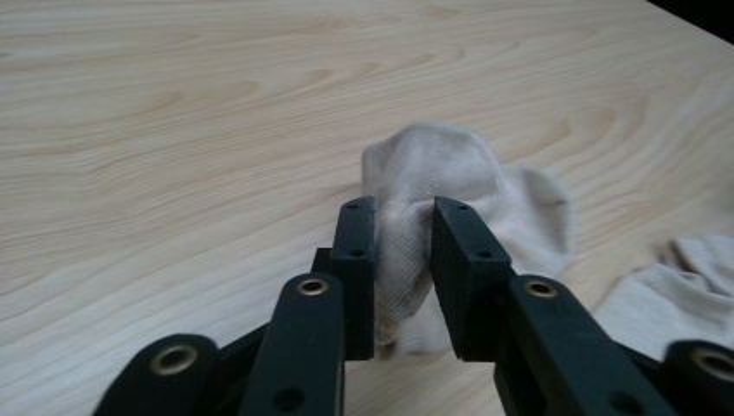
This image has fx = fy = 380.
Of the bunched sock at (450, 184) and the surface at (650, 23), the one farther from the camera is the surface at (650, 23).
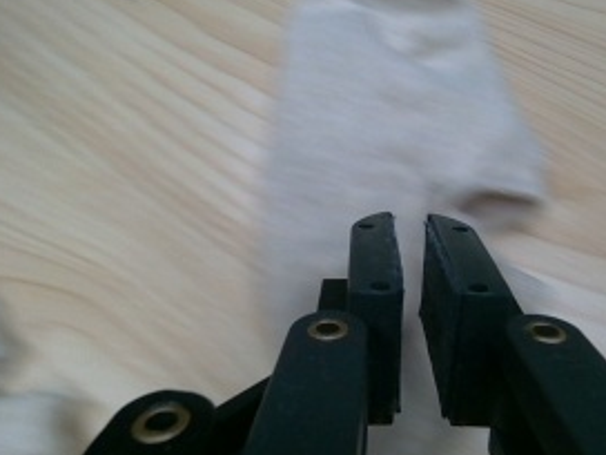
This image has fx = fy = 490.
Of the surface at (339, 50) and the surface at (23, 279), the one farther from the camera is the surface at (339, 50).
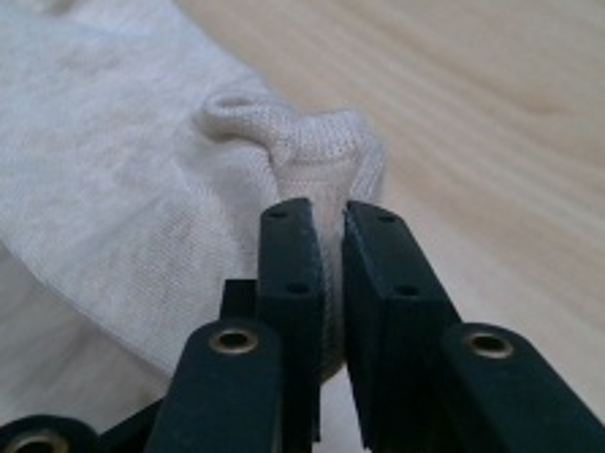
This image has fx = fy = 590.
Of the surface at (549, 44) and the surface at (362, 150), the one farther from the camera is the surface at (549, 44).
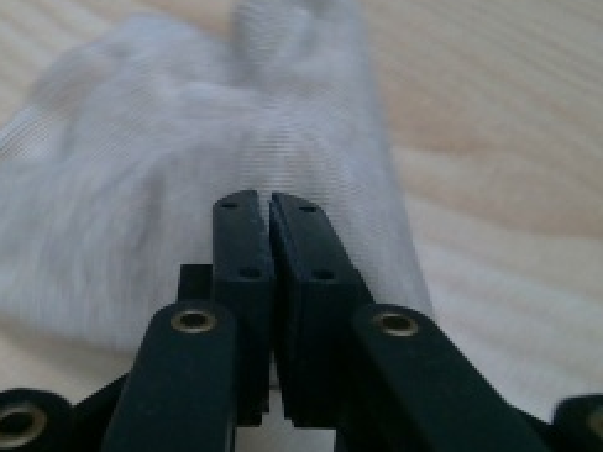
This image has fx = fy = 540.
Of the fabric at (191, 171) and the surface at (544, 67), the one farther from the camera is the surface at (544, 67).
